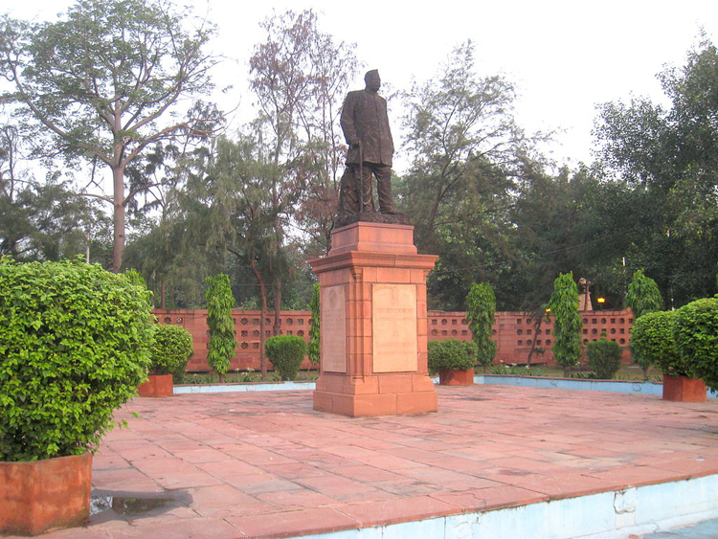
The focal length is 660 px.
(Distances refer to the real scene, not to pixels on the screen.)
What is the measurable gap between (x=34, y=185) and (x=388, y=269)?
68.1 ft

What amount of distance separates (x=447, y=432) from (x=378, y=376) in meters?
1.92

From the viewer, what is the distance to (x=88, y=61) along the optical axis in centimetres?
2472

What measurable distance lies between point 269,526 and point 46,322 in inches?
70.4

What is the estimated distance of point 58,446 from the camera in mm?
4164

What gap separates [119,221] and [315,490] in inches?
909

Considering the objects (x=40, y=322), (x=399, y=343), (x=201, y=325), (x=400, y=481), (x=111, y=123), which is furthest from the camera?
(x=111, y=123)

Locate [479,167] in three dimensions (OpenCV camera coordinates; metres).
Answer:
(4.57, -3.90, 25.28)

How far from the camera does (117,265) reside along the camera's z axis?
82.8 feet

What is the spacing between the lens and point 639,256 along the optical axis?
2122 centimetres

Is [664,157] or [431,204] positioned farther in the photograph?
[431,204]

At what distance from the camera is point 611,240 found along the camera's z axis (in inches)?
912

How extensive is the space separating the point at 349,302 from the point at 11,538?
20.6 ft

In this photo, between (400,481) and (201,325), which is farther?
(201,325)

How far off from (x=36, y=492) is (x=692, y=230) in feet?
58.4

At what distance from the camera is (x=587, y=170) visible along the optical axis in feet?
77.6

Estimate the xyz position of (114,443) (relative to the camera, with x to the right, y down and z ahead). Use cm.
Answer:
(-266, 189, 722)

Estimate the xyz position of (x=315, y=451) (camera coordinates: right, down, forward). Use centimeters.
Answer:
(-44, 183, 668)

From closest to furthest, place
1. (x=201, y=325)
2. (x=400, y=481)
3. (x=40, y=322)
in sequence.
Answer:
(x=40, y=322), (x=400, y=481), (x=201, y=325)

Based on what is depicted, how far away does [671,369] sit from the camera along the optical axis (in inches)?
471

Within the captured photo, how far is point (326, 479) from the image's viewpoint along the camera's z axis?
5305 mm

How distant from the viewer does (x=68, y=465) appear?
4035 mm

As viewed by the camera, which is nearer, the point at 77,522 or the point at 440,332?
the point at 77,522
